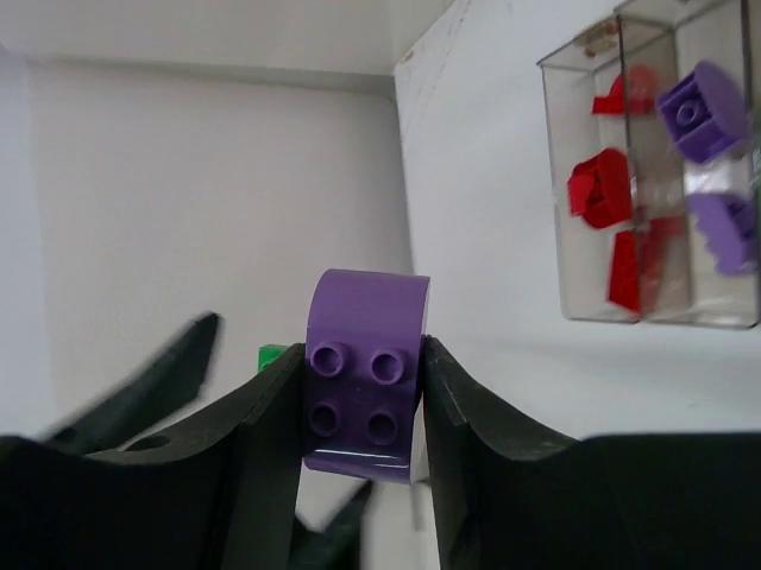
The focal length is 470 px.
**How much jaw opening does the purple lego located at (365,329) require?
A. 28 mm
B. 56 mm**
A. 28 mm

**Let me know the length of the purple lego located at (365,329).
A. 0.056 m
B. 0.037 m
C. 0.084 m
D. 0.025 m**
A. 0.056 m

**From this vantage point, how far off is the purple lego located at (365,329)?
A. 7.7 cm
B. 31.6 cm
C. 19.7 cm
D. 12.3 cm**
D. 12.3 cm

